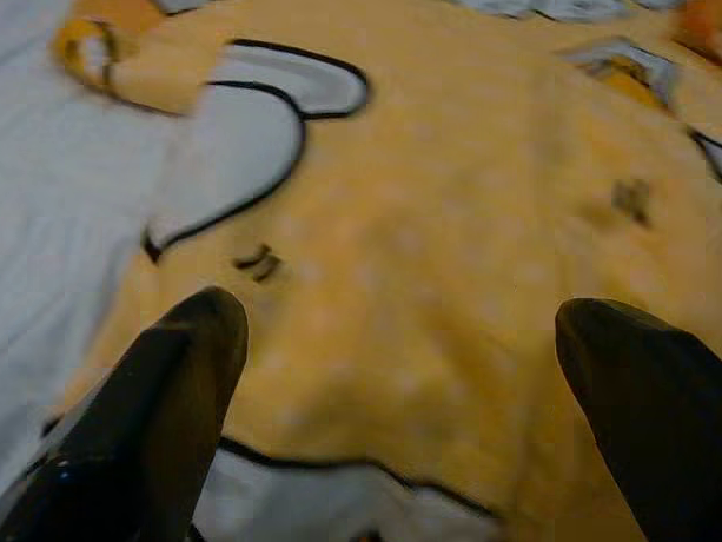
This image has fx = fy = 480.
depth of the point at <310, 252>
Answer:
9.4 in
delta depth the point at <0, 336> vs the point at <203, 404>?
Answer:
6.4 in
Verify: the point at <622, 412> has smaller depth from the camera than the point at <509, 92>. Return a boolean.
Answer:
True
